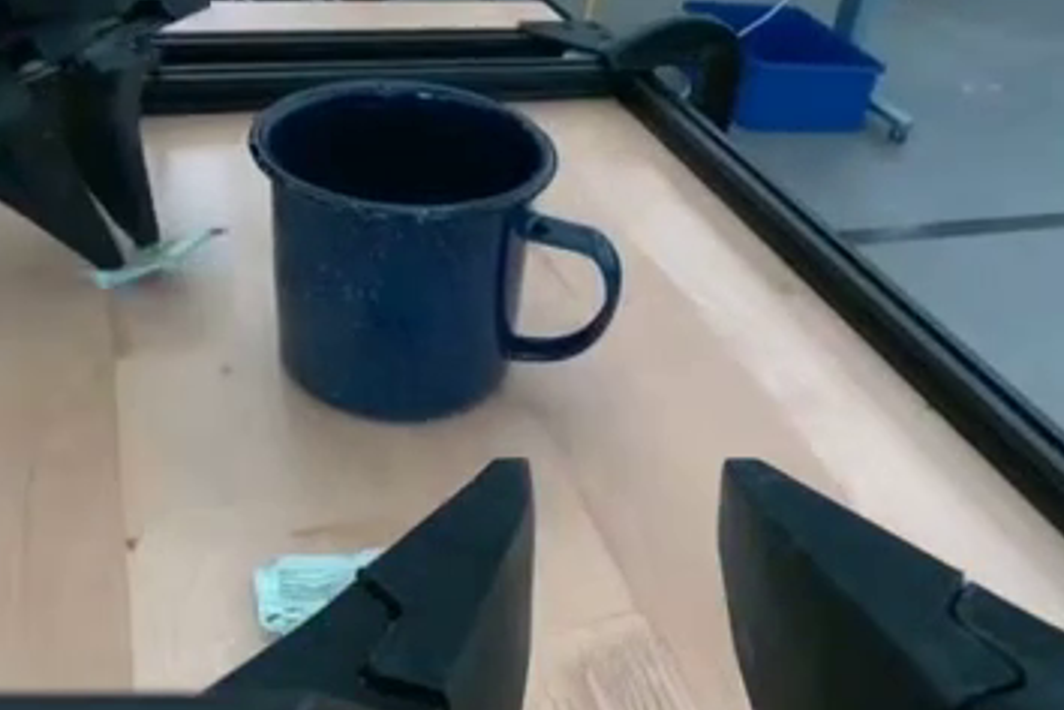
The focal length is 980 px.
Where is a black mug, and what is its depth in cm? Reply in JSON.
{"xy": [410, 251], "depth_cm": 29.9}
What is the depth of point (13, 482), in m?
0.298
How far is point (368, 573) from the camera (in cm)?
7.6
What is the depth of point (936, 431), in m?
0.373
